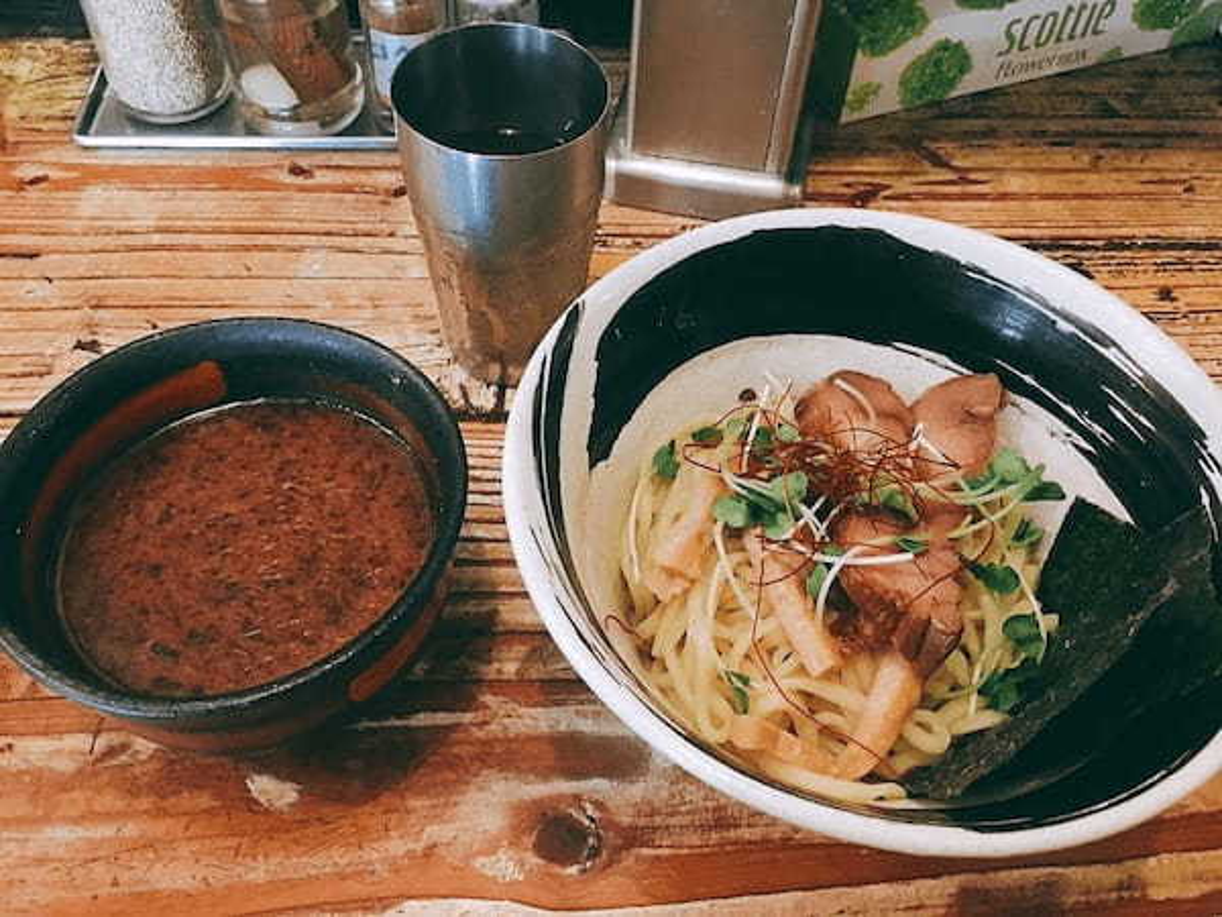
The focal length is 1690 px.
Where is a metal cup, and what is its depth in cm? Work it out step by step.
Pixel: (502, 182)
Edges: (497, 23), (506, 382)
Size in the image = √((506 − 497)² + (382 − 23)²) = 359 px
Actual size ≈ 13.1 cm
Depth = focal length × actual size ÷ size in the image = 1690 × 13.1 ÷ 359 = 61.7 cm
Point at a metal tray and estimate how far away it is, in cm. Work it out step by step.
Pixel: (206, 129)
Edges: (76, 121), (394, 137)
Size in the image = √((394 − 76)² + (137 − 121)²) = 318 px
Actual size ≈ 13.9 cm
Depth = focal length × actual size ÷ size in the image = 1690 × 13.9 ÷ 318 = 73.9 cm
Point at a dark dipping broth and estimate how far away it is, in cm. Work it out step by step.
Pixel: (241, 547)
Edges: (62, 616), (420, 473)
Size in the image = √((420 − 62)² + (616 − 473)²) = 386 px
Actual size ≈ 12.1 cm
Depth = focal length × actual size ÷ size in the image = 1690 × 12.1 ÷ 386 = 53.0 cm
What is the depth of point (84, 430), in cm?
53.5
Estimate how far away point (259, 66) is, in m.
0.72
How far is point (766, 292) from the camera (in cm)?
57.9
